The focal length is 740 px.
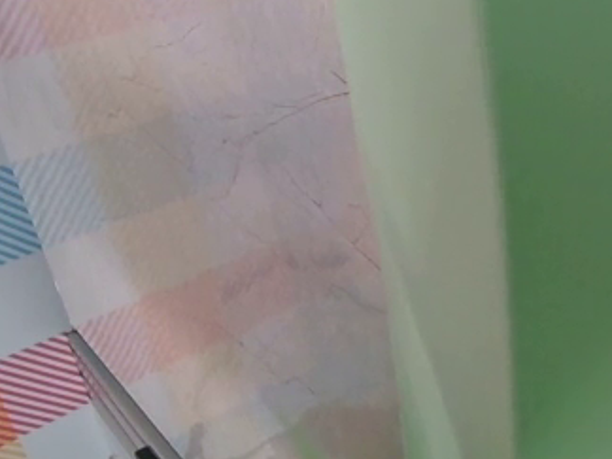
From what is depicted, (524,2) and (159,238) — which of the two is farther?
(159,238)

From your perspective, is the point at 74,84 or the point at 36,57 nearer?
the point at 74,84

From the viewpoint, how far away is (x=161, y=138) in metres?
0.269

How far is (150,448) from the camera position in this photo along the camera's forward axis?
555 mm

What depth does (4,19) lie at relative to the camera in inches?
16.79

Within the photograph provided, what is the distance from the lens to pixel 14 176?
2.232 feet

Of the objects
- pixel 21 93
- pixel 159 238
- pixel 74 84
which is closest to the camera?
pixel 159 238

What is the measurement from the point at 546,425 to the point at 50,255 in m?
0.569

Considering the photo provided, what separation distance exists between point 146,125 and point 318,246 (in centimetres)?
11.4

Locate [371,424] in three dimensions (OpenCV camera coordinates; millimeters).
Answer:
(18, 54, 205)

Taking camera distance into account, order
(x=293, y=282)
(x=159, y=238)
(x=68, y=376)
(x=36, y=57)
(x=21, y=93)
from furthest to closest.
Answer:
(x=68, y=376) > (x=21, y=93) > (x=36, y=57) > (x=159, y=238) > (x=293, y=282)

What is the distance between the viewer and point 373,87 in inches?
5.33

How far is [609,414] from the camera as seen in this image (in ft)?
0.357

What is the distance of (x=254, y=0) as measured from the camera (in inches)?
6.82

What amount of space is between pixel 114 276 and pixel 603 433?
359 mm

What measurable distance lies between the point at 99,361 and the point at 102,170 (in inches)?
12.97

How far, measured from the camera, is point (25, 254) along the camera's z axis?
703 mm

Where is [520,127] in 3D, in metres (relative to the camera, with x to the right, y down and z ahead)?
(0.030, -0.014, 0.102)

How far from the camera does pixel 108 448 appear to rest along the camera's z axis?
782 millimetres

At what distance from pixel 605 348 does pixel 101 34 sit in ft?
0.768

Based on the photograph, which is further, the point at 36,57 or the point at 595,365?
the point at 36,57

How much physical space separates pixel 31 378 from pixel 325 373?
0.590 metres

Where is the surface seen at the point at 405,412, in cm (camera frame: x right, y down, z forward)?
(2.5, 4.5, 18.1)
